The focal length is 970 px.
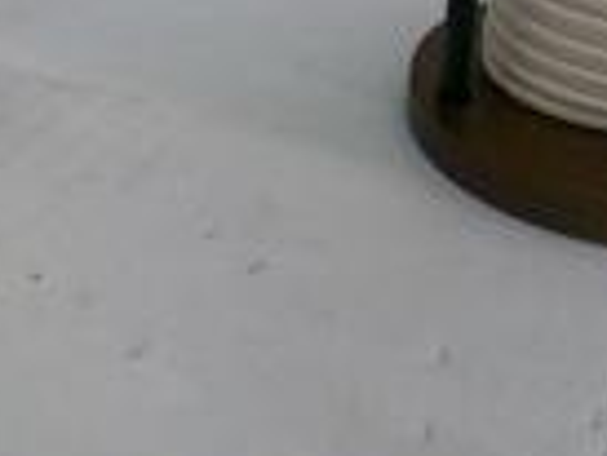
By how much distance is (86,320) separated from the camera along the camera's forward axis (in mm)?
182

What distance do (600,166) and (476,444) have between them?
0.07 meters

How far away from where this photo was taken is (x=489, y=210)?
0.697 feet

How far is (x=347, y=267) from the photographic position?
0.20 m

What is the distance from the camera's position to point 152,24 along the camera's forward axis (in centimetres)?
28.6

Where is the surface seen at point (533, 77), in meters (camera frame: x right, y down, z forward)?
(0.049, -0.032, 0.221)

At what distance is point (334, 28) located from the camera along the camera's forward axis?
0.927ft

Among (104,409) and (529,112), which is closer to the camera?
(104,409)

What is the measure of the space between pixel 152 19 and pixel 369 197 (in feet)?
0.35

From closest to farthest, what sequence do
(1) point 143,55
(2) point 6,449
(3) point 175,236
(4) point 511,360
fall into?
(2) point 6,449 < (4) point 511,360 < (3) point 175,236 < (1) point 143,55

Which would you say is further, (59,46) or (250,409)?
(59,46)

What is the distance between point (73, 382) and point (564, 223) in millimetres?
105

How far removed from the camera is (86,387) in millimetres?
168

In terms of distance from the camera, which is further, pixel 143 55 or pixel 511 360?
pixel 143 55

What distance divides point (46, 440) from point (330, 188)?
9.0 cm

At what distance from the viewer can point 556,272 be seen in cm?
19.6

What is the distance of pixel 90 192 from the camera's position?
217mm

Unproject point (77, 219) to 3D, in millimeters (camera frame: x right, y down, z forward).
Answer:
(-50, -2, 209)

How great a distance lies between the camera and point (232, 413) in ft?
0.54

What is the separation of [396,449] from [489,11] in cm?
11.9

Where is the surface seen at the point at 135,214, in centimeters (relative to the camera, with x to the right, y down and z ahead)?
(-3.7, -0.3, 21.0)

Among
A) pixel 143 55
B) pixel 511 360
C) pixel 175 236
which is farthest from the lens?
pixel 143 55
